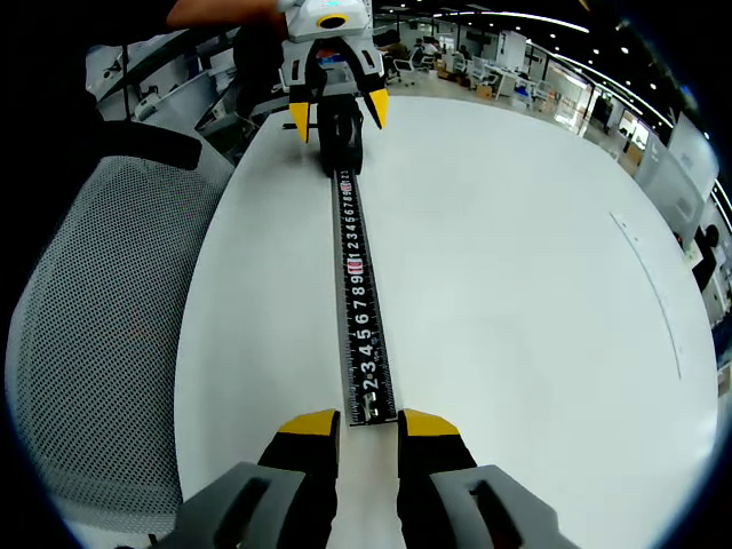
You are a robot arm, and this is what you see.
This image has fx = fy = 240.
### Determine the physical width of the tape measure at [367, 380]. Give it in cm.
Around 2.5 cm.

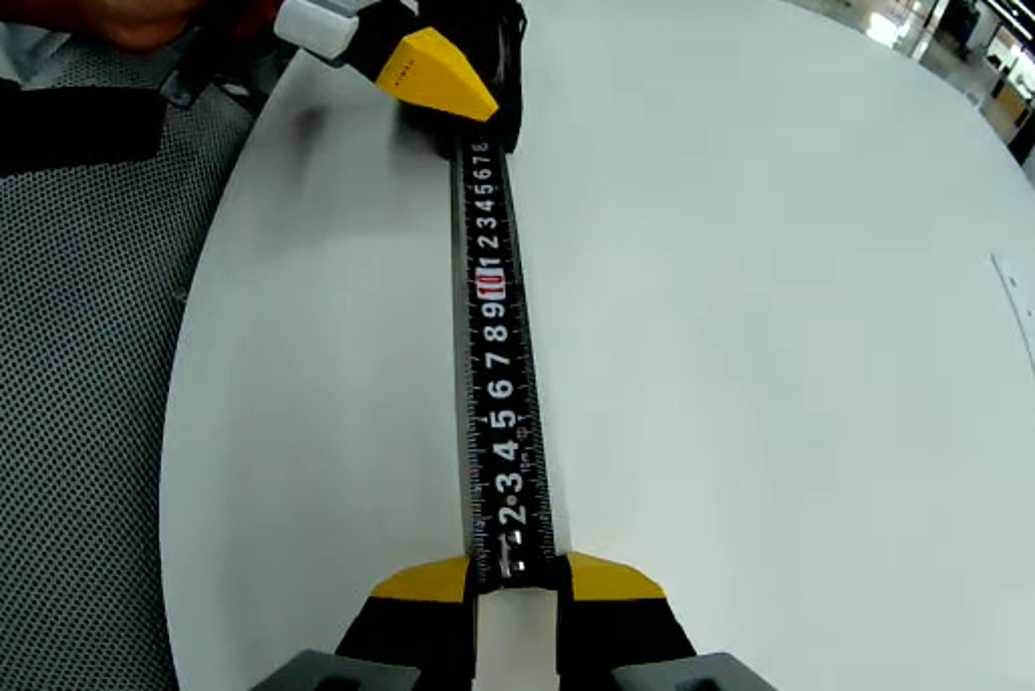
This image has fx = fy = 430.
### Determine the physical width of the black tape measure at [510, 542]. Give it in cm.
Around 2.1 cm.

